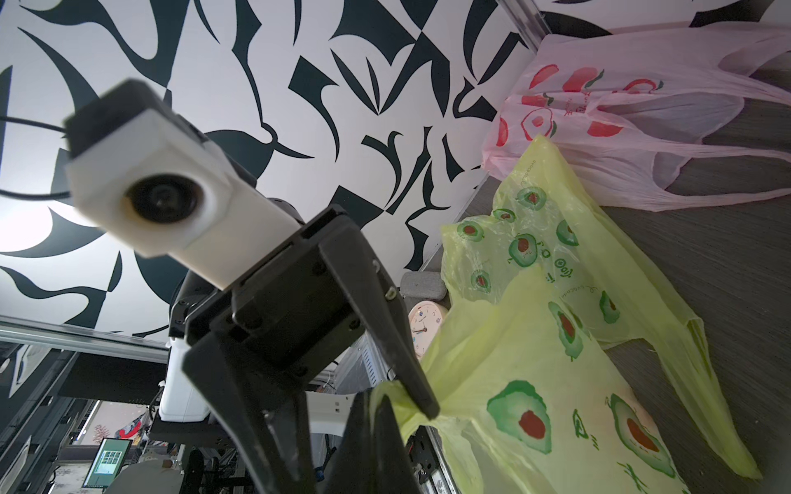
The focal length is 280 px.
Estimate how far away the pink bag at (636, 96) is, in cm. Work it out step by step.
Actual size ≈ 26.4 cm
Endpoints: (632, 33), (644, 209)
Size in pixels = √((644 − 632)² + (209 − 33)²) = 176 px
Depth = focal length × actual size ÷ size in pixels = 280 × 26.4 ÷ 176 = 42.0 cm
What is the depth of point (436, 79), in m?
0.59
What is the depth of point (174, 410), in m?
0.35
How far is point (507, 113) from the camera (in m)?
0.60
